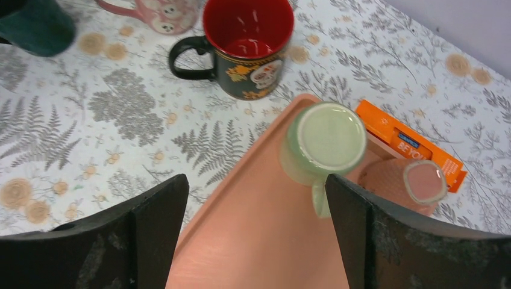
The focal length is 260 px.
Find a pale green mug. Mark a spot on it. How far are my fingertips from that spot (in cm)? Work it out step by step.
Where the fingertips would meet: pixel (256, 179), depth: about 14.9 cm
Pale green mug: pixel (323, 144), depth: about 26.4 cm
Ahead = object depth - fingertip depth = 26.4 - 14.9 = 11.5 cm
Right of the fingertips: about 6.7 cm
Down from the fingertips: about -2.1 cm
Distance = sqrt(ahead^2 + right^2 + down^2) = sqrt(11.5^2 + 6.7^2 + (-2.1)^2) = 13.5 cm
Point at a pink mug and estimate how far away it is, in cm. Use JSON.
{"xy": [169, 15], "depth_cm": 36.2}
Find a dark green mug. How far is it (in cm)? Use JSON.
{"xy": [38, 28], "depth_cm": 34.4}
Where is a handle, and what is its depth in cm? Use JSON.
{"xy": [196, 42], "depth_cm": 29.2}
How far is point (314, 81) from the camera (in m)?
0.398
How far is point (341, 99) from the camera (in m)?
0.393
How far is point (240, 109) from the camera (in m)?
0.383
